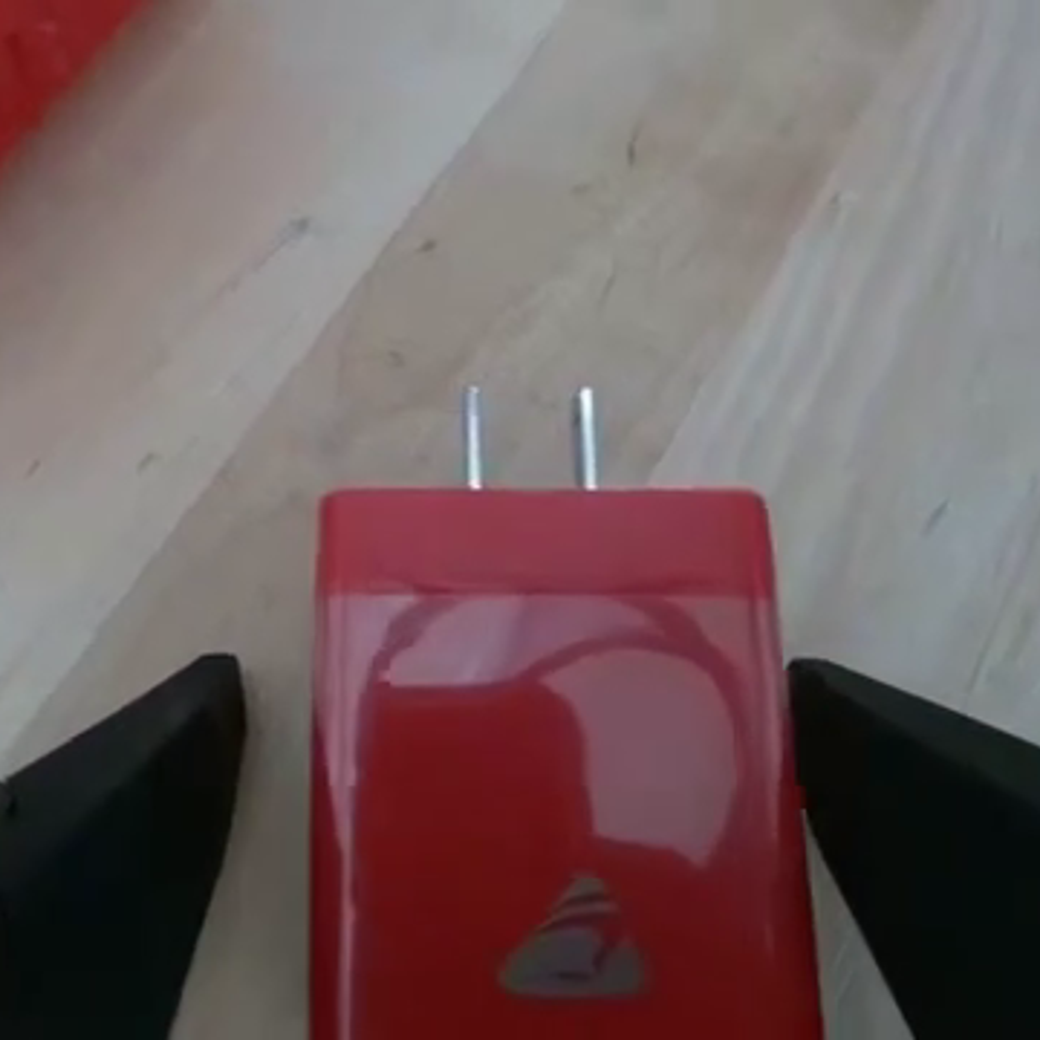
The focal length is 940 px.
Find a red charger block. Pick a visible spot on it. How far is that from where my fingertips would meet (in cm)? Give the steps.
Where the fingertips would meet: pixel (507, 693), depth ≈ 11.0 cm
Red charger block: pixel (544, 758), depth ≈ 9.0 cm
Forward = object depth − fingertip depth = 9.0 − 11.0 = -2.0 cm
Right of the fingertips ≈ 0.2 cm
Down from the fingertips ≈ 0.3 cm
Straight-line distance = √(forward² + right² + down²) = √((-2.0)² + 0.2² + 0.3²) = 2.0 cm
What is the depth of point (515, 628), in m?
0.09
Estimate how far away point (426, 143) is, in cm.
10.8
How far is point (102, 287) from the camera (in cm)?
10.4
